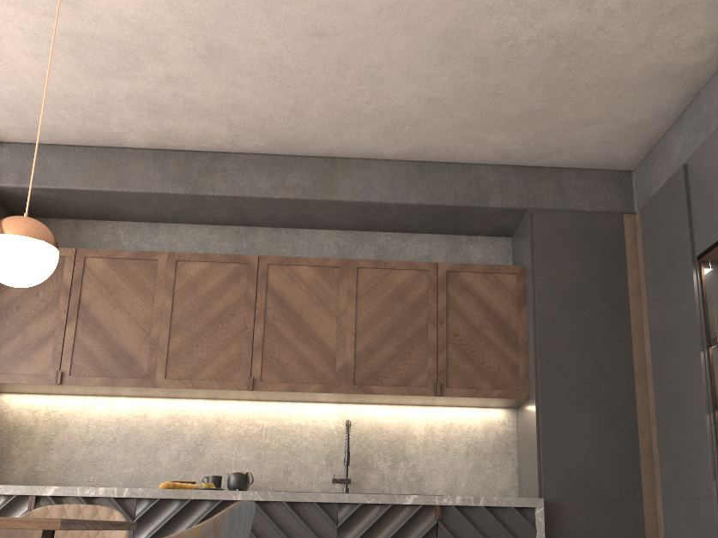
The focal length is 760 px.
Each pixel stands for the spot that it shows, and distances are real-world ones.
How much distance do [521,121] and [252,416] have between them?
8.04 ft

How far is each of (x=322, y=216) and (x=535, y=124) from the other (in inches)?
58.5

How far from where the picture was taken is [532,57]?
3.85 meters

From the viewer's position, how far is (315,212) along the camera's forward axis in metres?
4.98

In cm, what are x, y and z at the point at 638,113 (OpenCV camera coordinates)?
(157, -87, 430)

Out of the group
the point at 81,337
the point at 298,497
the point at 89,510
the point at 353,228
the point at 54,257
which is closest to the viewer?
the point at 54,257

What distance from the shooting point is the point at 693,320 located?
3.91 meters

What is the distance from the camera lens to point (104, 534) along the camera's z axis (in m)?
2.96

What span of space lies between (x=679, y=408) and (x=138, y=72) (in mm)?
3391

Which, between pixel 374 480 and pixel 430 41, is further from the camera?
pixel 374 480

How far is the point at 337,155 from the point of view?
4884 millimetres

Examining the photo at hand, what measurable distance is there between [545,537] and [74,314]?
308 centimetres

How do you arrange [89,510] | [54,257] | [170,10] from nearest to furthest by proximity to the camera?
[54,257] < [89,510] < [170,10]

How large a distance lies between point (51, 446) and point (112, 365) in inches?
28.1

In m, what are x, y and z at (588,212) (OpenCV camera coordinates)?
(1.46, -0.36, 4.83)

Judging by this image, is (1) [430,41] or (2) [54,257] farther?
(1) [430,41]

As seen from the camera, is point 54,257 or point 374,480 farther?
point 374,480

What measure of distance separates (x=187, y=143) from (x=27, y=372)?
5.52ft

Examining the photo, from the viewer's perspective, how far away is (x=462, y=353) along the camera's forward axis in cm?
464

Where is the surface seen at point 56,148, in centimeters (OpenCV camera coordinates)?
(-189, -75, 486)

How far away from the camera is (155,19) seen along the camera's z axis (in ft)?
12.1

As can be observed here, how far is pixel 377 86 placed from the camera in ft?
13.6

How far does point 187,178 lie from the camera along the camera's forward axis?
190 inches
